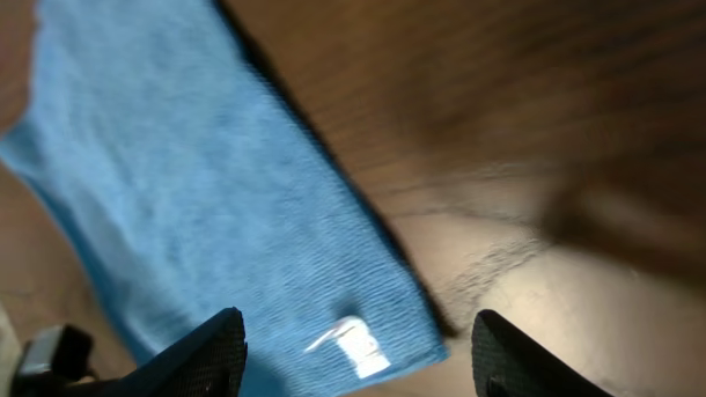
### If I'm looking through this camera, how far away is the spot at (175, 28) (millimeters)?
181 mm

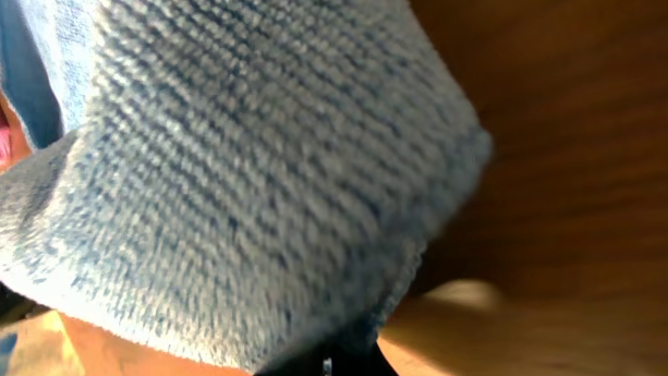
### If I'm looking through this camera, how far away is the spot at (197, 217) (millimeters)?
72 mm

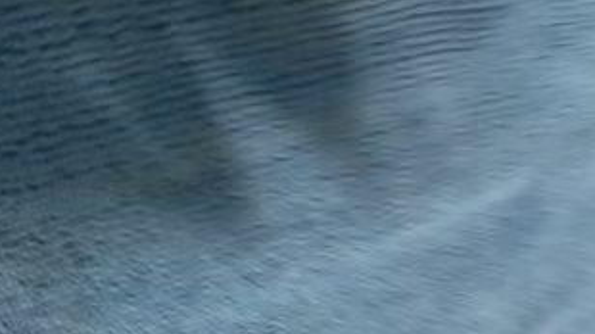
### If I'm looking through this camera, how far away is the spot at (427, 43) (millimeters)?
125 mm

